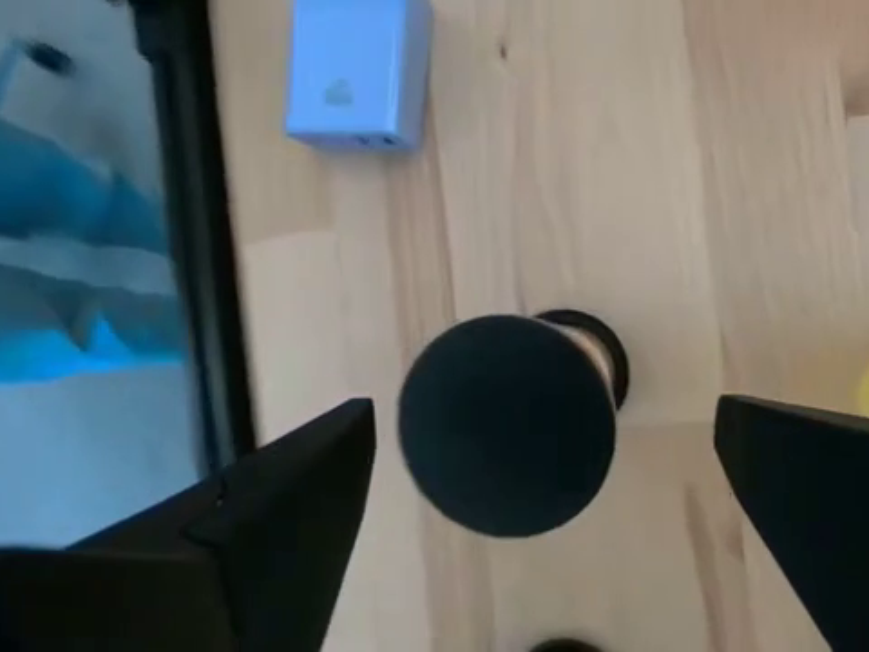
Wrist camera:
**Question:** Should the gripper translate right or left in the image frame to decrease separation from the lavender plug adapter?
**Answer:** left

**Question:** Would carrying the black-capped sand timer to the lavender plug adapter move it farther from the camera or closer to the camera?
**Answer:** farther

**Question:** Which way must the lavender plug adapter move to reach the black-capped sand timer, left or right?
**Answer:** right

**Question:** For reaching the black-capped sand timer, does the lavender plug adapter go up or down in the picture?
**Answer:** down

